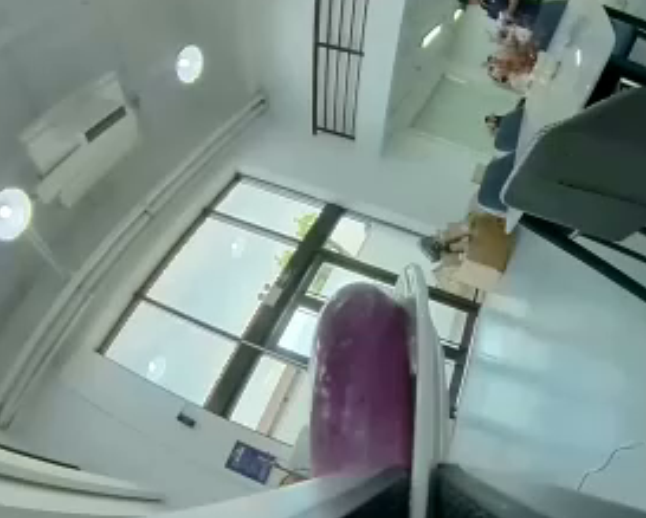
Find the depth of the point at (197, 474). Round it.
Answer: approximately 335 cm
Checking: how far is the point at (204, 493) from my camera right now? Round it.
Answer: approximately 323 cm
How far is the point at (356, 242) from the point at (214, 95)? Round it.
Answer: approximately 352 cm
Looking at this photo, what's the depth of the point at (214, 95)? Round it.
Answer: approximately 608 cm
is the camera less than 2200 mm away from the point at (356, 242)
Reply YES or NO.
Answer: NO
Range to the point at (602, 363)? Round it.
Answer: approximately 128 cm
